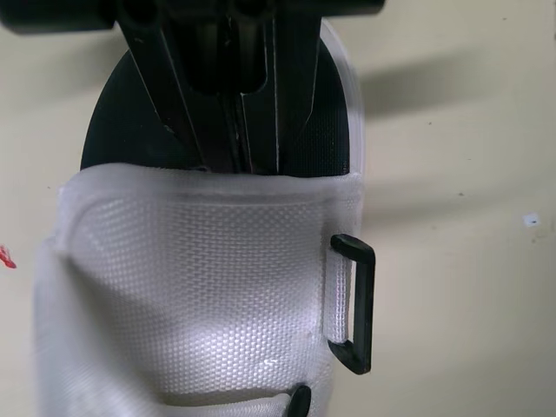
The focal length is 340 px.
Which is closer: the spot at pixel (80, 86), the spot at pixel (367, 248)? The spot at pixel (367, 248)
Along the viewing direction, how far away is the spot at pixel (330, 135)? 10.8 cm
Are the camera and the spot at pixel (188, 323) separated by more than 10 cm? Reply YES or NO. NO
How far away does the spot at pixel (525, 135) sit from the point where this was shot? 10.9 cm
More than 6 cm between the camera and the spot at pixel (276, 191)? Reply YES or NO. YES
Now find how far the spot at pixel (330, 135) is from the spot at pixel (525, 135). 6.4 cm
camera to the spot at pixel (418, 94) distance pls 11.1 cm
